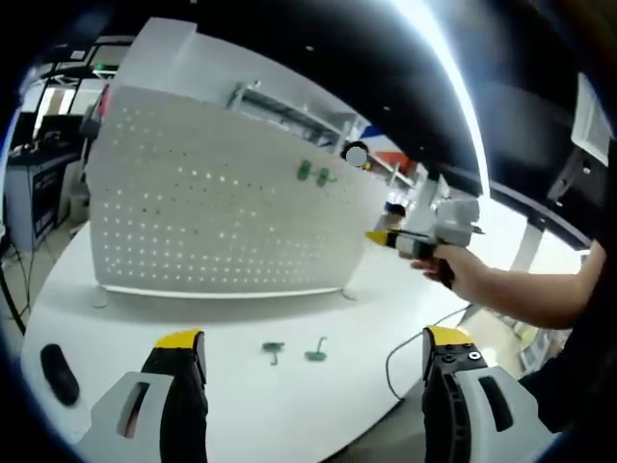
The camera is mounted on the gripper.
Prompt: Looking at this photo, what's the depth of the spot at (306, 379)? Round it.
Response: Around 29 cm.

Prompt: From where this photo was taken, how far away is the spot at (431, 274)? Round it.
Response: Around 30 cm.

Prompt: Which is at a greater distance from the camera, the spot at (300, 232) or the spot at (210, 149)?
Response: The spot at (300, 232).

